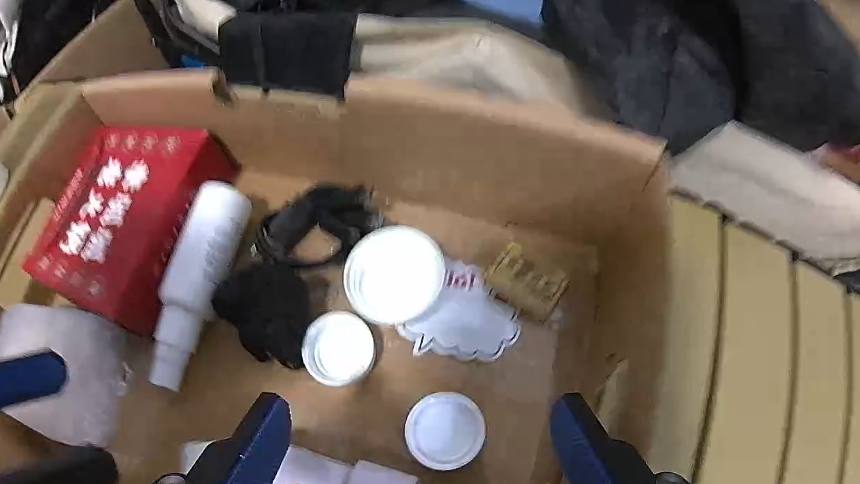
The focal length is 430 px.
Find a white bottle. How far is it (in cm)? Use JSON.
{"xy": [214, 226], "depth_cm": 17.4}
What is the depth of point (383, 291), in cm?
16.8
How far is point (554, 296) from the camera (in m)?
0.168
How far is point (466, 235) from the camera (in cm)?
19.1
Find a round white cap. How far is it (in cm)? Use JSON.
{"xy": [445, 426], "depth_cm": 15.7}
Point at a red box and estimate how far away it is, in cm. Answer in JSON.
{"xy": [102, 251], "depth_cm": 16.7}
